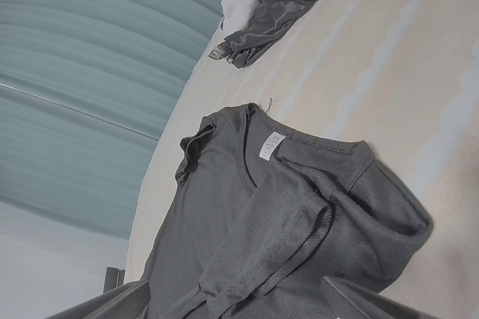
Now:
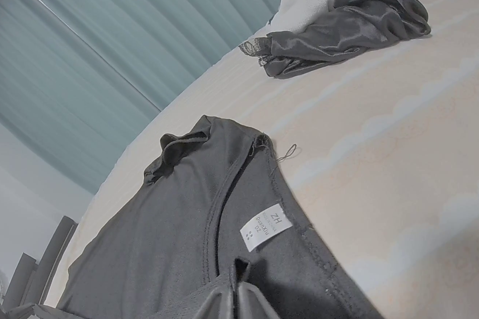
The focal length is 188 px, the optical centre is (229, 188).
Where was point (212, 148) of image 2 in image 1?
[221, 132]
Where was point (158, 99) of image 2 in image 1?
[152, 130]
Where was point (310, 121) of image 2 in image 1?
[276, 82]
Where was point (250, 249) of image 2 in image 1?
[268, 159]
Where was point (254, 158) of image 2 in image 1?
[251, 119]
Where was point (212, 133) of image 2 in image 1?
[216, 123]
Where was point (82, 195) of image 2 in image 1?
[116, 242]
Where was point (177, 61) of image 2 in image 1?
[155, 90]
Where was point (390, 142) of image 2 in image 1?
[320, 69]
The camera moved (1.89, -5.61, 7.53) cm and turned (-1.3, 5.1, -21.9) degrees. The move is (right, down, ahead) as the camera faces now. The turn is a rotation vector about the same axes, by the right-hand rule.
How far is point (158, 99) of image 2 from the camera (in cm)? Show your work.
Same point in image 1: (152, 130)
Lens distortion: too large to triangulate
Estimated depth ≈ 147.1 cm
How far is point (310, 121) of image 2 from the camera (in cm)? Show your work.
Same point in image 1: (276, 82)
Lens distortion: too large to triangulate
Estimated depth ≈ 15.4 cm
